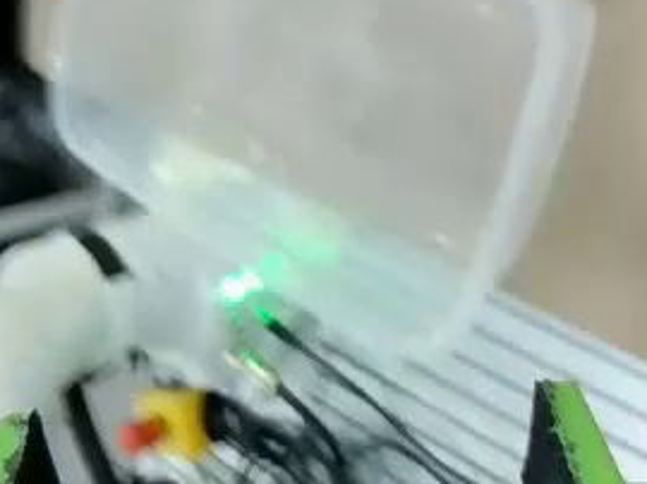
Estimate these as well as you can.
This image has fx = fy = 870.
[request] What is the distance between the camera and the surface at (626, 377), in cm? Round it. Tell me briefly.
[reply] 62 cm from the camera.
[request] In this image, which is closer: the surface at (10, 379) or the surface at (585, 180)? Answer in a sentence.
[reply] The surface at (585, 180) is closer to the camera.
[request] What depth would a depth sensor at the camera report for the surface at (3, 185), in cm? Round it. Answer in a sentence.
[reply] The depth is 235 cm.
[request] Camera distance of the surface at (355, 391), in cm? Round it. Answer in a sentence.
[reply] It's about 78 cm away.
